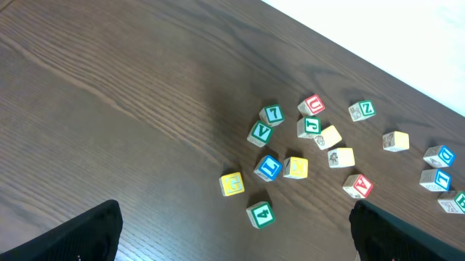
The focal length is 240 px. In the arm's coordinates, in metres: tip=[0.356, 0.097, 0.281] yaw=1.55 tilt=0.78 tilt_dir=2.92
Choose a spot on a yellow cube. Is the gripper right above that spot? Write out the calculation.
Yellow cube: at (231, 183)
Where the gripper would land: (197, 206)
Offset right in the picture ≈ 0.047 m
Offset up in the picture ≈ 0.034 m
Picture right, in the arm's axes = (cos(yaw), sin(yaw)) = (cos(1.55), sin(1.55)) = (0.021, 1.000)
Picture up, in the arm's axes = (-sin(yaw), cos(yaw)) = (-1.000, 0.021)
Move = offset right × picture right + offset up × picture up = 0.047 × (0.021, 1.000) + 0.034 × (-1.000, 0.021) = (-0.033, 0.048) m
New position = tip + move = (0.356, 0.097) + (-0.033, 0.048) = (0.323, 0.145) m
Distance to move = √((-0.033)² + 0.048²) = 0.058 m
Lined up (within 0.02 m)? 0.058 ≥ 0.02, so no
